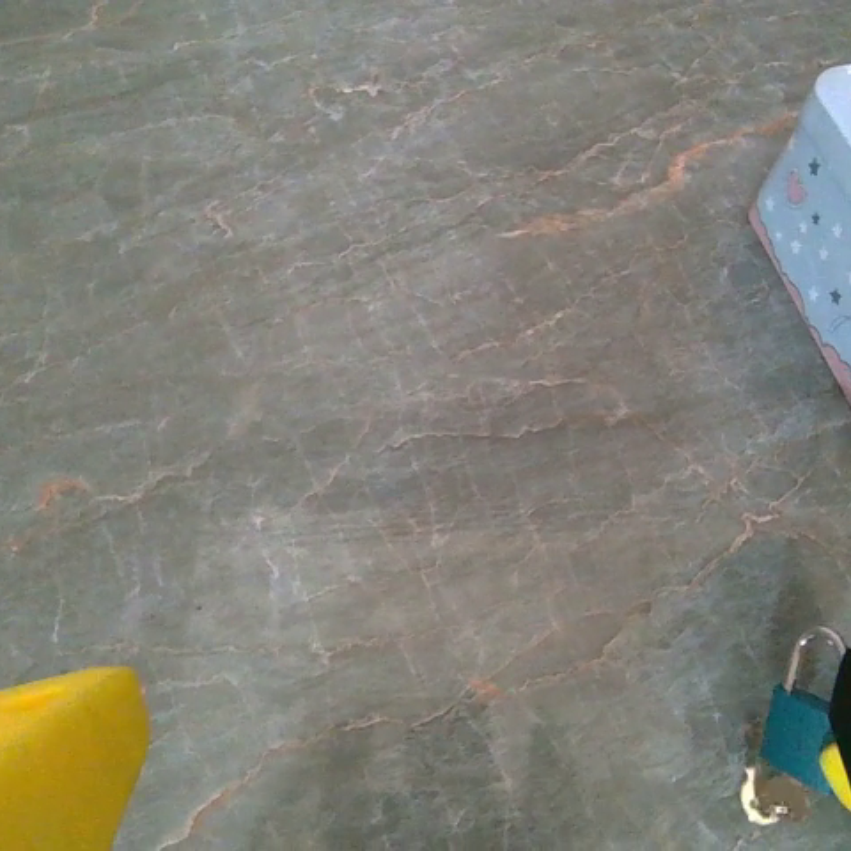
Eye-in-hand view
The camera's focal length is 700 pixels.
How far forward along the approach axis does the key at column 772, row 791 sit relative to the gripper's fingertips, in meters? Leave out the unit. 0.092
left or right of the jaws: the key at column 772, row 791 right
